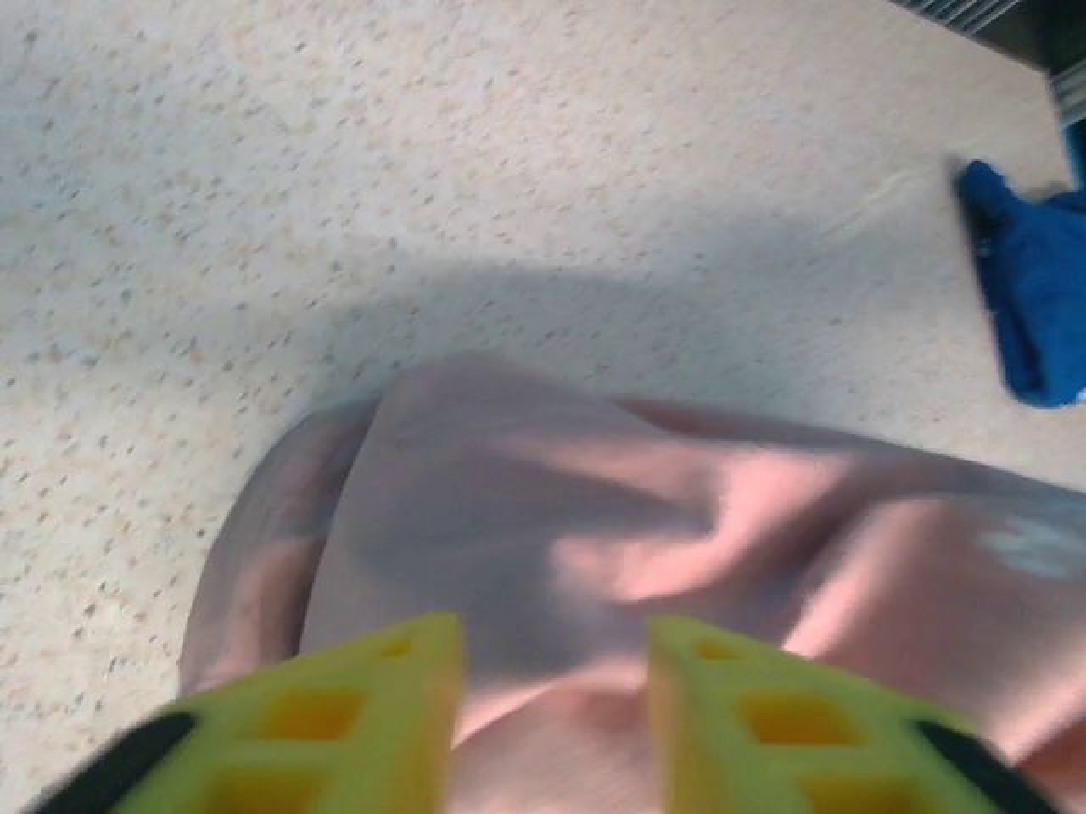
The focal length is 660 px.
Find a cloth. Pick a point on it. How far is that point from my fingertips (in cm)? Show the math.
Where the fingertips would meet: at (551, 648), depth ≈ 9.3 cm
Cloth: at (1030, 245), depth ≈ 47.1 cm
Ahead = object depth - fingertip depth = 47.1 - 9.3 = 37.8 cm
Right of the fingertips ≈ 35.1 cm
Down from the fingertips ≈ -15.1 cm
Total distance = √(ahead² + right² + down²) = √(37.8² + 35.1² + (-15.1)²) = 53.7 cm
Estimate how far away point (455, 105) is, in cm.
30.4
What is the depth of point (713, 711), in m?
0.07
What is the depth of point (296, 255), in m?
0.25
